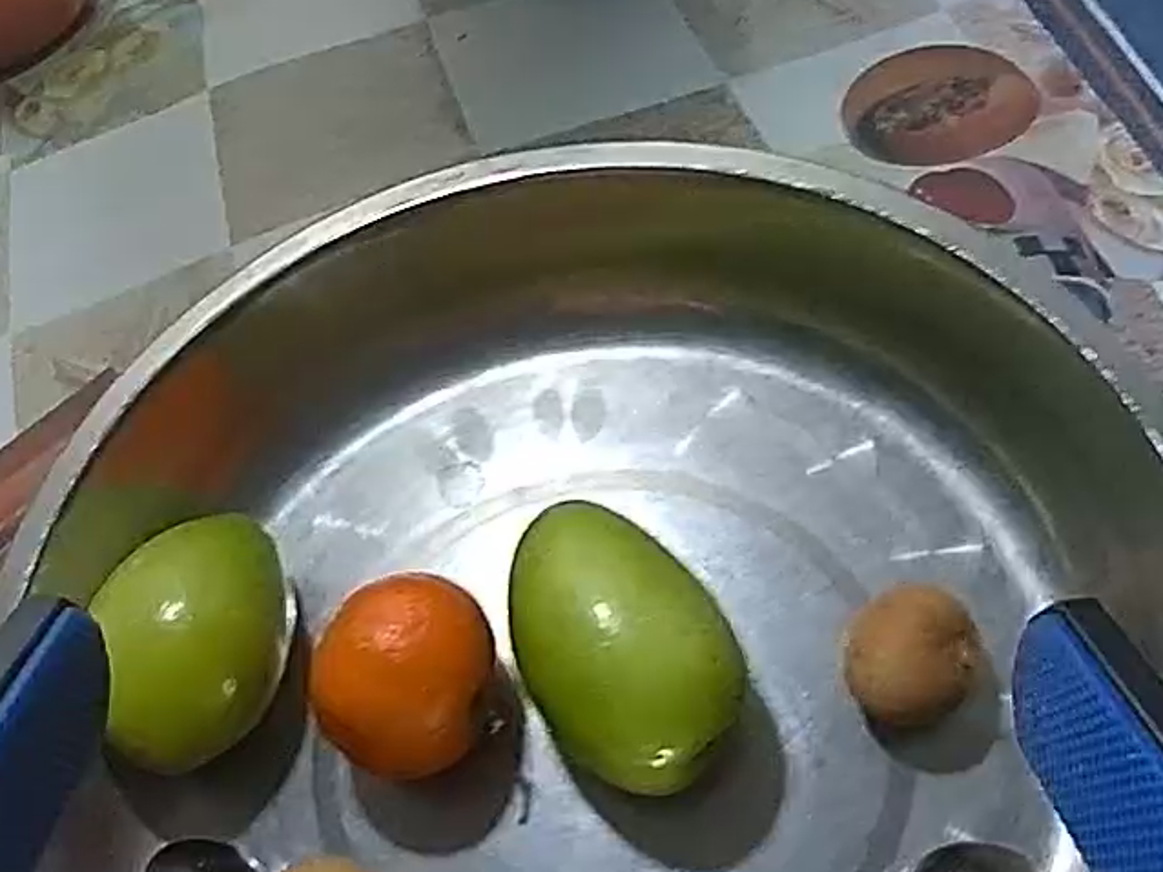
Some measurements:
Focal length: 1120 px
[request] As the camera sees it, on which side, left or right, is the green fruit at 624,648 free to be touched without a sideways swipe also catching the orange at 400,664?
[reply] Right
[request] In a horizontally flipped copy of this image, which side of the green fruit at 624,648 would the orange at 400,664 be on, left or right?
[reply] Right
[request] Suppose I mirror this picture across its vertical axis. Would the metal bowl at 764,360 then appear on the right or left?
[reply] Left
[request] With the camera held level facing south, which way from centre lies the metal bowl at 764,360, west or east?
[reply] West
